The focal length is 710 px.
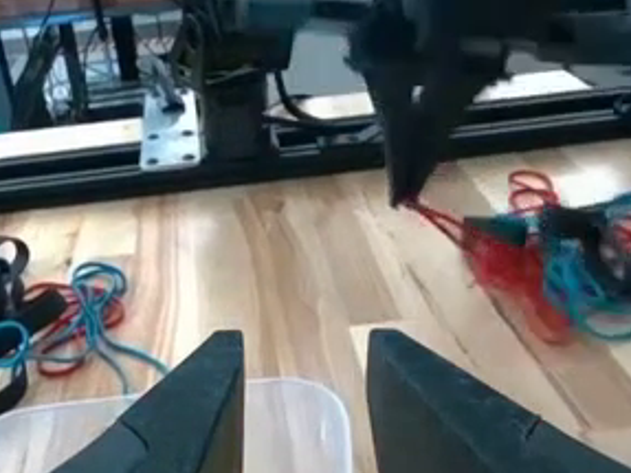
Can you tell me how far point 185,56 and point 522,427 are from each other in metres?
0.533

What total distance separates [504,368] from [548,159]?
267 mm

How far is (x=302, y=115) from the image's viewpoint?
0.611 m

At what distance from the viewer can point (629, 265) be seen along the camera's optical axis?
42.7 cm

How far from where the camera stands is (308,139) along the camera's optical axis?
2.046ft

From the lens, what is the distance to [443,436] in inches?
3.01

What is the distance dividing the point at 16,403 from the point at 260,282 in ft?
0.551

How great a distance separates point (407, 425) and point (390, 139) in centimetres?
27.1

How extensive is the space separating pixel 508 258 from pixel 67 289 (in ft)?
0.937

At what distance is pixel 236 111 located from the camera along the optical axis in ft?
1.869

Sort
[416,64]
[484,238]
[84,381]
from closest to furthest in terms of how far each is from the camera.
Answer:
[416,64] → [84,381] → [484,238]

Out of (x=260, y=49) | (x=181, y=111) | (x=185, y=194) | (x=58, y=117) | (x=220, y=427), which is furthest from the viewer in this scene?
(x=58, y=117)

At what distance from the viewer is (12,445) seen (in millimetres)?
342

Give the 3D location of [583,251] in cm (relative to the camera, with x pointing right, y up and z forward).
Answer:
(15.7, -0.9, 43.5)

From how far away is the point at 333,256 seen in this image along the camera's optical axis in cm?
48.9

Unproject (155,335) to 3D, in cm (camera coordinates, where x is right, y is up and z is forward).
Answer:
(-9.7, -5.9, 42.0)

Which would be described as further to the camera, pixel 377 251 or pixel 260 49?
pixel 260 49

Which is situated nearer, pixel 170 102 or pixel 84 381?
pixel 84 381

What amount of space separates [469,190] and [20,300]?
0.337 metres

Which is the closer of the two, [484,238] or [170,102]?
[484,238]

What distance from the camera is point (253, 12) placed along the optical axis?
318 mm

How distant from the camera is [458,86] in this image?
32.5cm

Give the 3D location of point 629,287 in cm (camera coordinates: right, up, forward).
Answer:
(17.8, -2.9, 42.2)
